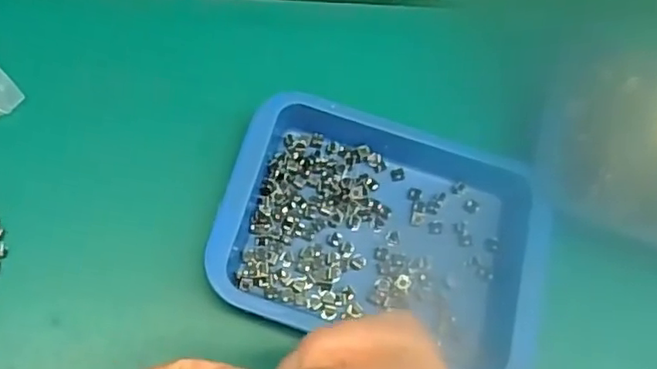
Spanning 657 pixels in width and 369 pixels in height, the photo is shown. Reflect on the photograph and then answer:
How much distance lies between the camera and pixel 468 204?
0.347 m

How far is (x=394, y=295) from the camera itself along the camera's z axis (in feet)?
1.041

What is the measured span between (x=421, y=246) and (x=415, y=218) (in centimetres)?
1.6

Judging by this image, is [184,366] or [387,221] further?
[387,221]

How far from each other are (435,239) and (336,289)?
6.0cm

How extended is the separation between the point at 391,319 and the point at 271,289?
4.03 inches

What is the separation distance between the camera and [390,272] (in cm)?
32.2

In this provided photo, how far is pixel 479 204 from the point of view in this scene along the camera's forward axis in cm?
34.8

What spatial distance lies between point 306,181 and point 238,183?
0.134 ft

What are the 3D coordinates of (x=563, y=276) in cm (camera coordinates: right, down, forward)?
(13.4, 5.3, 38.9)

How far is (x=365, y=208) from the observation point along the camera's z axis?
0.331m

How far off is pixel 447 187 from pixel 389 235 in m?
0.044

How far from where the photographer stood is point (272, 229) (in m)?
0.316

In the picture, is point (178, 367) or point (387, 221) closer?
point (178, 367)

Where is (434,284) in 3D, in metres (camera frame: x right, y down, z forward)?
(0.052, 0.050, 0.325)

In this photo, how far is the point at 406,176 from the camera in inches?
13.56

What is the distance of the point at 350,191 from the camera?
0.332 m

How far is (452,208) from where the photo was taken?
0.344 m

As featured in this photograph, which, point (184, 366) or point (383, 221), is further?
point (383, 221)

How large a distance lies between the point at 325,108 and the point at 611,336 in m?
0.197

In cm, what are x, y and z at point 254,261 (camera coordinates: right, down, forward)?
(-3.7, 3.8, 30.8)
